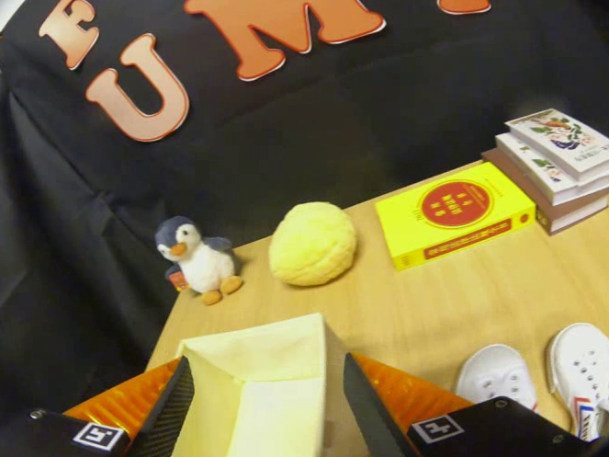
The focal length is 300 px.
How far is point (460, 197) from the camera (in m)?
0.456
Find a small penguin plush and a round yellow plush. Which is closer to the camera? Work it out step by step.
Small penguin plush: at (198, 255), depth ≈ 63.5 cm
Round yellow plush: at (312, 241), depth ≈ 49.1 cm
Comparison: 49.1 < 63.5
Answer: round yellow plush
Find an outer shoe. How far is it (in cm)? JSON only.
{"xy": [496, 376], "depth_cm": 22.9}
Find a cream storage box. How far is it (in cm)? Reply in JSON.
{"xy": [272, 427], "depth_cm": 33.0}
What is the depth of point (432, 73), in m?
0.496
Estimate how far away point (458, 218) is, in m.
0.423
